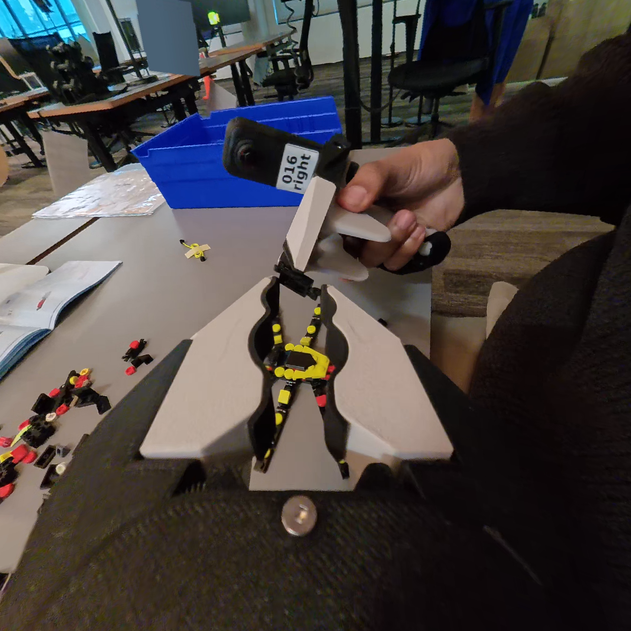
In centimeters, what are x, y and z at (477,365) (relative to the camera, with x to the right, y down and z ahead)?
(12.4, 3.8, 23.8)

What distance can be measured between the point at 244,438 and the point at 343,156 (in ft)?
0.605

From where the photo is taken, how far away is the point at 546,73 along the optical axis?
3.168 meters

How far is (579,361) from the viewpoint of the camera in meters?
0.163

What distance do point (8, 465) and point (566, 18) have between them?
4783 millimetres

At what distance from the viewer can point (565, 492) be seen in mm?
143

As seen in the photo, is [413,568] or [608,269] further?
[608,269]

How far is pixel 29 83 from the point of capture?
360.7cm

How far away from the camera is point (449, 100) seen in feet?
10.329

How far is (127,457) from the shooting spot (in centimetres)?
6.1

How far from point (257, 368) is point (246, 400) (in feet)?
0.037

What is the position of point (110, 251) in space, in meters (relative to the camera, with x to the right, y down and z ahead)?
(-0.318, -0.099, 0.446)

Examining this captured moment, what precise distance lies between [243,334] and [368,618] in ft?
0.236

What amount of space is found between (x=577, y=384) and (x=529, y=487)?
13.4 cm

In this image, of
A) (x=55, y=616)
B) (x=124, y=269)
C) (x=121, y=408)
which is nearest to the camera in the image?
(x=55, y=616)

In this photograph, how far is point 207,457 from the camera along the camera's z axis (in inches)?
2.46

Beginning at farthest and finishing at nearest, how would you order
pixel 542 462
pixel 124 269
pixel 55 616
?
pixel 124 269 → pixel 542 462 → pixel 55 616

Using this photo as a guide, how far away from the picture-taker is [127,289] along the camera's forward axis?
373mm

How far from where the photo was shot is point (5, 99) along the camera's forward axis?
323.2cm

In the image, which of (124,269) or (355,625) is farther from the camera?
(124,269)

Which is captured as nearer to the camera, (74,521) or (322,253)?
(74,521)

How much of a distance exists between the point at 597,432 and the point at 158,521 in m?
0.179

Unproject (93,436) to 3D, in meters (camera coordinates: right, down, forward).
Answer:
(-0.050, 0.027, 0.065)
